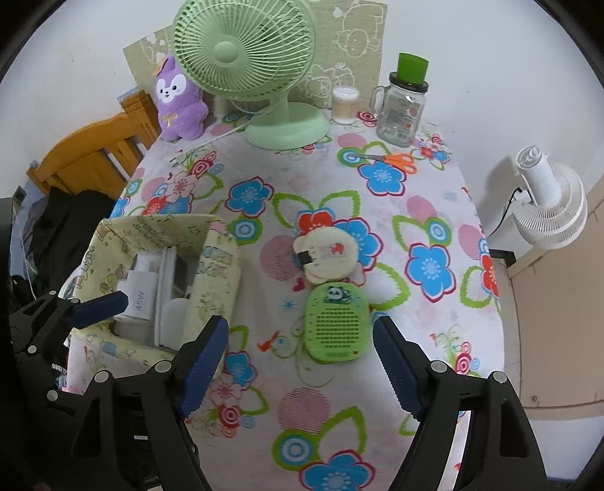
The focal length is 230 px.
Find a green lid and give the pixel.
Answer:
(412, 69)

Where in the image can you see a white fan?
(547, 212)

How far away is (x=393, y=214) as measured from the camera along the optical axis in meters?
0.319

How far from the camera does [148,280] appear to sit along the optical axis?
0.746 ft

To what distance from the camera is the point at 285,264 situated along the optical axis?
29.4 centimetres

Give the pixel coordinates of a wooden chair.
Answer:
(87, 159)

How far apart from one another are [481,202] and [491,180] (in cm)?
12.1

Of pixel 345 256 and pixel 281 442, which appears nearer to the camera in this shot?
pixel 281 442

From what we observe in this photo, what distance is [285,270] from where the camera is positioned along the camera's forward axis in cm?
29.0

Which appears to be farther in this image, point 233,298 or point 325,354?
point 233,298

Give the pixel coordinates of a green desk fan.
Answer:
(245, 53)

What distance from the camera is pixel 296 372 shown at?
23.5cm

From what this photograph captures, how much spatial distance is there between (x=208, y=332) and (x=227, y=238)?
14.9 centimetres

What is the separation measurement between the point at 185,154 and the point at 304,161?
0.852 ft

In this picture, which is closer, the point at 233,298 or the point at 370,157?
the point at 233,298

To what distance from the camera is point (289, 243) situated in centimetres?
30.7

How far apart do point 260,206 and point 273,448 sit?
0.325 m

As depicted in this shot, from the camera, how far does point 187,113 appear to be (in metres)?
0.385

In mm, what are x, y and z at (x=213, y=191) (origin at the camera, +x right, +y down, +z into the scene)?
(-144, -112, 358)

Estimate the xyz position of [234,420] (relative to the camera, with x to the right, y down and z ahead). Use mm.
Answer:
(-75, 186, 211)

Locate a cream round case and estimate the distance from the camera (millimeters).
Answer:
(327, 257), 286 millimeters

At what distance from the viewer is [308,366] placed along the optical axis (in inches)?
9.37

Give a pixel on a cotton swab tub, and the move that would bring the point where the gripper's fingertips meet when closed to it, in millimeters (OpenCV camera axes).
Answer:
[344, 104], offset (88, -344, 255)
